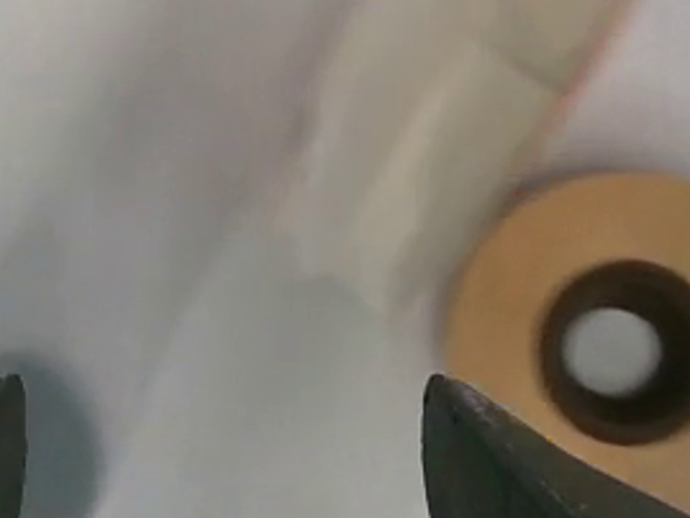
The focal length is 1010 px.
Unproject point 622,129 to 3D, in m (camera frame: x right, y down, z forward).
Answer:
(0.098, -0.046, 0.374)

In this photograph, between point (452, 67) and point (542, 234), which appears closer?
point (452, 67)

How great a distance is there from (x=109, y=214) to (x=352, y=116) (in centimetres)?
12.7

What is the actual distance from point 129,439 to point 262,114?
0.131 metres

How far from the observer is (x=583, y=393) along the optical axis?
1.157 feet

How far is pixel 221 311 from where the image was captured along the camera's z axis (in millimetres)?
369

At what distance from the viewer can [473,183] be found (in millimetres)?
296

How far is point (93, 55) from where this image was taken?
382mm

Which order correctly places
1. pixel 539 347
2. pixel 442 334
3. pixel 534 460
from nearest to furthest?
pixel 534 460 < pixel 539 347 < pixel 442 334

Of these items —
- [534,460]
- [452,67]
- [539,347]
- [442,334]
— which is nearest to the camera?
[534,460]

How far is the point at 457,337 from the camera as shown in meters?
0.342

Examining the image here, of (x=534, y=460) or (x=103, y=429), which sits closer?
(x=534, y=460)

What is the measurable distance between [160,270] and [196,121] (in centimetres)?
5.8

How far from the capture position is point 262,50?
1.247 ft

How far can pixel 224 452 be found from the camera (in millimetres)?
364

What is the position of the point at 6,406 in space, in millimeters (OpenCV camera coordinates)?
(-46, 20, 131)

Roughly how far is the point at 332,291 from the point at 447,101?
11.4 centimetres

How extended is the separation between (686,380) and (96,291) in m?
0.210

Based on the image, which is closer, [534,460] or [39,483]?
[534,460]

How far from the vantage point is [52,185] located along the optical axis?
1.234ft

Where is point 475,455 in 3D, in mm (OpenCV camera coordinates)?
(15, 23, 121)

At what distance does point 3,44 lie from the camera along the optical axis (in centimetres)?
38.3

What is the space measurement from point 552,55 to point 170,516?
0.212 metres
